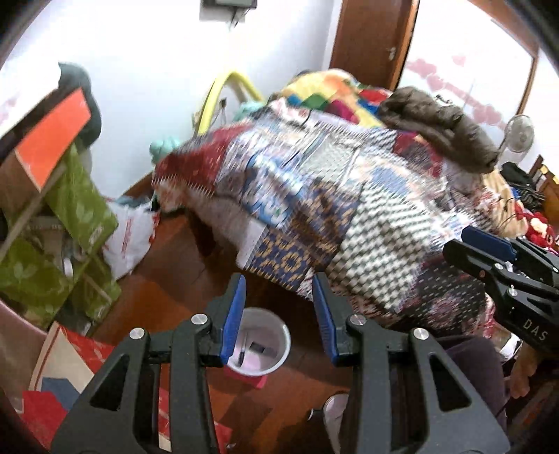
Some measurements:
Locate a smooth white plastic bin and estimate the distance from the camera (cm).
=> (275, 335), 59.3cm
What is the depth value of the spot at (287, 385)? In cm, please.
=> 56.0
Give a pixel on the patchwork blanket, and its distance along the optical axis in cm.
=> (349, 195), 44.6cm
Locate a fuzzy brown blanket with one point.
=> (436, 122)
